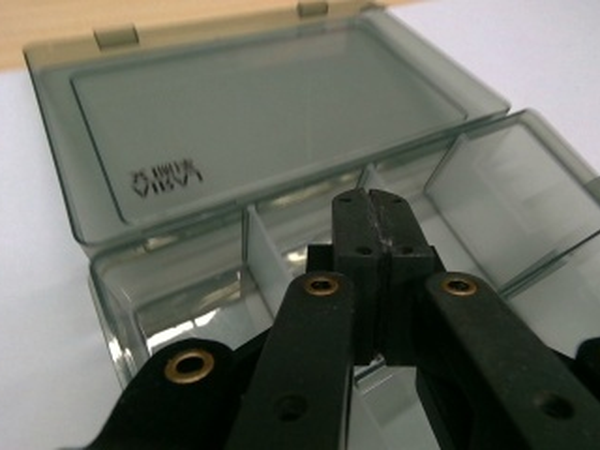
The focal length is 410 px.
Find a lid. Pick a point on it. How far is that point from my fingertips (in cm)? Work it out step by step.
Where the fingertips would meet: pixel (359, 207), depth ≈ 10.8 cm
Lid: pixel (201, 113), depth ≈ 19.5 cm
Ahead = object depth − fingertip depth = 19.5 − 10.8 = 8.7 cm
Right of the fingertips ≈ -7.2 cm
Down from the fingertips ≈ -4.9 cm
Straight-line distance = √(ahead² + right² + down²) = √(8.7² + (-7.2)² + (-4.9)²) = 12.3 cm
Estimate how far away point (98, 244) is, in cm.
12.3
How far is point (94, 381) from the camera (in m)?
0.134
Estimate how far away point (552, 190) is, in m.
0.193
